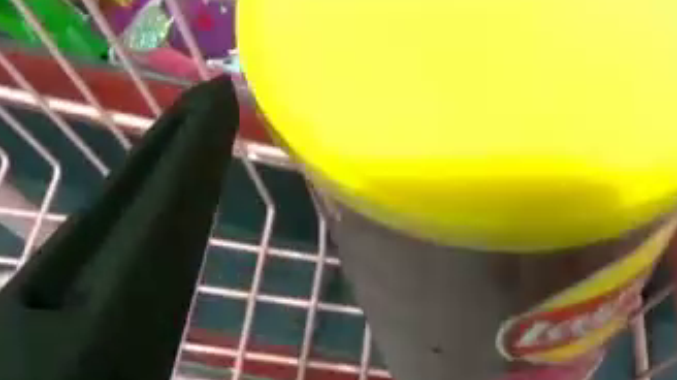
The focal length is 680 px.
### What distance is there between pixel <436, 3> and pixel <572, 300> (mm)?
Approximately 46 mm.

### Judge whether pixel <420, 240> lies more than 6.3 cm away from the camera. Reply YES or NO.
YES.

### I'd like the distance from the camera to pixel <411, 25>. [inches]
Approximately 3.4 in.

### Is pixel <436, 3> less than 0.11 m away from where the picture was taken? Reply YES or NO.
YES.

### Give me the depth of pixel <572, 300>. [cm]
Approximately 9.4 cm.

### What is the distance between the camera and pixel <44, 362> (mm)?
Approximately 80 mm.

